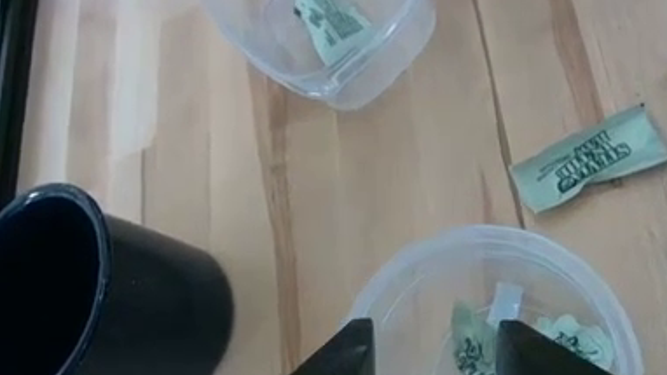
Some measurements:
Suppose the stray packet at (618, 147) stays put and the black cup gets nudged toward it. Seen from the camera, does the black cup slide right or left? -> right
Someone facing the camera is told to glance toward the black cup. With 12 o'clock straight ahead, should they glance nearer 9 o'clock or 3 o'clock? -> 3 o'clock
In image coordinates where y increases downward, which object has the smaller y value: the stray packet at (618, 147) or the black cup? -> the stray packet
